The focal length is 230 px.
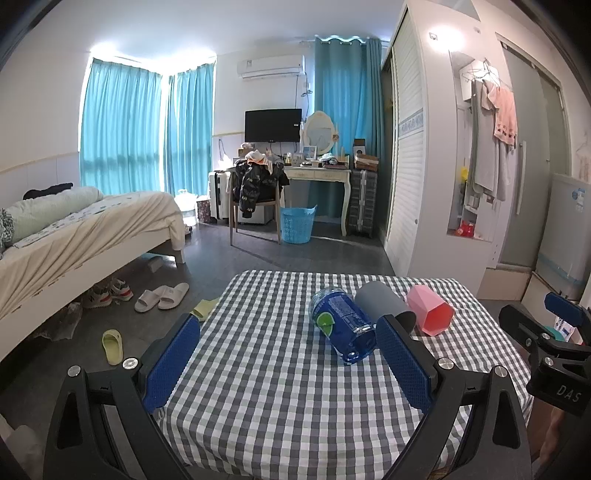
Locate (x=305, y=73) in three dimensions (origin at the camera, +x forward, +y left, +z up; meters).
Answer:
(2.188, -0.227, 2.262)

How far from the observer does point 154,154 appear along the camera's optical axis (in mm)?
2865

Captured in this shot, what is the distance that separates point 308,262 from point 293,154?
55.87 inches

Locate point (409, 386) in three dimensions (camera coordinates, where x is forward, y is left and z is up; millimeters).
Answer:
(68, -47, -51)

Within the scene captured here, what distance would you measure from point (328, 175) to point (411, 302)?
2064mm

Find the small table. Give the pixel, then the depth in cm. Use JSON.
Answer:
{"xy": [258, 406], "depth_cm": 22.3}

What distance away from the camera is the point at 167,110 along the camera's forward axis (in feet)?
9.12

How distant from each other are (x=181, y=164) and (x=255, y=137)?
53.82 inches

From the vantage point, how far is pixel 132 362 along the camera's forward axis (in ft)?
0.21

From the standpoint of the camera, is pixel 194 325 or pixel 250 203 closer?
pixel 194 325

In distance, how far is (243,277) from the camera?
1.683 ft

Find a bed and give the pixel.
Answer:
[74,236]

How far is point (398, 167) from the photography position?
168.2 centimetres

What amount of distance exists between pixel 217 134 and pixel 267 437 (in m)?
3.35

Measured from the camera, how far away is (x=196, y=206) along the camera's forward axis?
277.7cm

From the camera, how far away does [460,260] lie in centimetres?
111.8

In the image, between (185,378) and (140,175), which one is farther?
(140,175)

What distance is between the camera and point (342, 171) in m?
2.17

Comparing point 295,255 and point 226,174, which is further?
point 226,174
